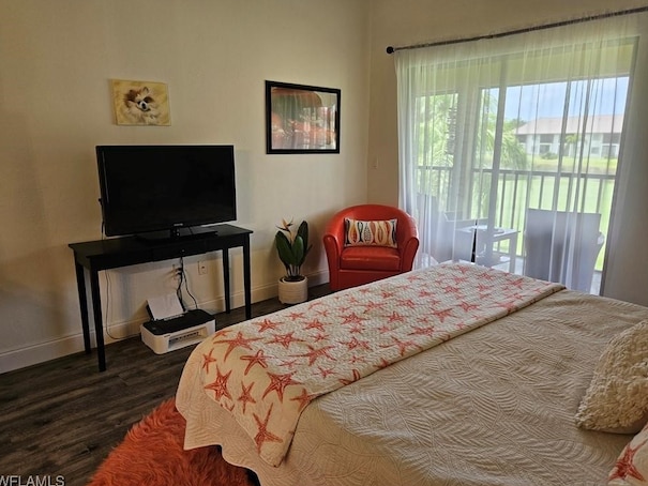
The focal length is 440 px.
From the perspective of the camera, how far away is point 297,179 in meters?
4.16

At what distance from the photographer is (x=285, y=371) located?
156cm

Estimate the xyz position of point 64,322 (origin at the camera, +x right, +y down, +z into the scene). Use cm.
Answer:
(-176, 54, 301)

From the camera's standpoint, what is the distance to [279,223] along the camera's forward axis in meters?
4.10

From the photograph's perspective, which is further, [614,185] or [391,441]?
[614,185]

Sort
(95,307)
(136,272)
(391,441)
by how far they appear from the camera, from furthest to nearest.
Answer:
(136,272) > (95,307) > (391,441)

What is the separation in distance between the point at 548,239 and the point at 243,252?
2428 millimetres

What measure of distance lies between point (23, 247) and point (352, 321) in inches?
85.9

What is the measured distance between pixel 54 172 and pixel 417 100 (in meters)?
3.05

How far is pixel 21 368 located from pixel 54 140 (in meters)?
1.47

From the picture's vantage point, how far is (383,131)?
4.53 metres

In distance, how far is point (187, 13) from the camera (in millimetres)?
3226

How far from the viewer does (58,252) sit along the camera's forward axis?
2.91 metres

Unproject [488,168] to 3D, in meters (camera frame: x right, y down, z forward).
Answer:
(1.41, -0.64, 3.77)

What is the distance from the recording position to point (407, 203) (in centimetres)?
438

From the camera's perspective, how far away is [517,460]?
1.17 meters

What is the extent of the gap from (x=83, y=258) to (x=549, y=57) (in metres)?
3.57

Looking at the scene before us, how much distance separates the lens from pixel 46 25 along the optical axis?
266 cm

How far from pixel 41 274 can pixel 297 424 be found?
7.64 feet

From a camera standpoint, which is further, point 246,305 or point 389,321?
point 246,305

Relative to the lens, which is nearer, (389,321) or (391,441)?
(391,441)

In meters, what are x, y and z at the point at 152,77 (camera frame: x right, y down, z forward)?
(-1.22, -1.18, 3.13)

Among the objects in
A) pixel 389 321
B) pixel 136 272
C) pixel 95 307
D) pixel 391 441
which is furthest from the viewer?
pixel 136 272
